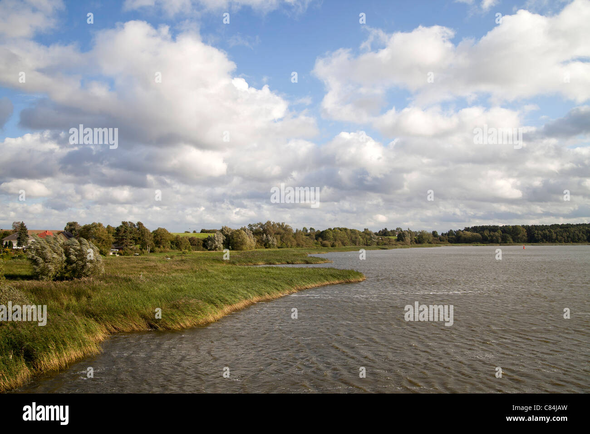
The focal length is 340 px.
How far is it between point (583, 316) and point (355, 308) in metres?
15.4

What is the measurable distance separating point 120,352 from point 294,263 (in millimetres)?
55991

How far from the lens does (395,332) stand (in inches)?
778

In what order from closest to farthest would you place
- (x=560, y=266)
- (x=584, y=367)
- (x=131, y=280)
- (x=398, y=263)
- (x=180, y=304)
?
(x=584, y=367) < (x=180, y=304) < (x=131, y=280) < (x=560, y=266) < (x=398, y=263)

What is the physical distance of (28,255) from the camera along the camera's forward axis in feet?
94.3

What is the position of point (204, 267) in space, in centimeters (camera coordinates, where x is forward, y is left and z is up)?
(4628, 1224, -682)

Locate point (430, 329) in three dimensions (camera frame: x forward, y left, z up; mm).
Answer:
(20484, -8122, -6757)

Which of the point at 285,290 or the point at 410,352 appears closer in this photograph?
the point at 410,352

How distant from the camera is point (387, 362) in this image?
14734 millimetres

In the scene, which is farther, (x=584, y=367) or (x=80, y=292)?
(x=80, y=292)

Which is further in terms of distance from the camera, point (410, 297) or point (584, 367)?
point (410, 297)

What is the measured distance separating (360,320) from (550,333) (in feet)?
35.0

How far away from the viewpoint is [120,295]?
74.2 feet

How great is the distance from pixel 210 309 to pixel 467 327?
1628 cm

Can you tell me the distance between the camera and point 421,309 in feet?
84.3

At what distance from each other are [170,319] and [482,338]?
17.7 meters

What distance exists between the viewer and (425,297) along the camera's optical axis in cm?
3139

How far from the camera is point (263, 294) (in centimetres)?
3103

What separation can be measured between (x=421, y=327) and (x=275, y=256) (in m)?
58.1

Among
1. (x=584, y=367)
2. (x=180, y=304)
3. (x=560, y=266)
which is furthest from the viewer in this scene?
(x=560, y=266)

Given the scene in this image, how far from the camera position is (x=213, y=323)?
2200cm

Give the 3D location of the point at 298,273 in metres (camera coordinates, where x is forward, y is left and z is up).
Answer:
(42.16, -0.48, -7.05)

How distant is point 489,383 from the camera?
1246 centimetres
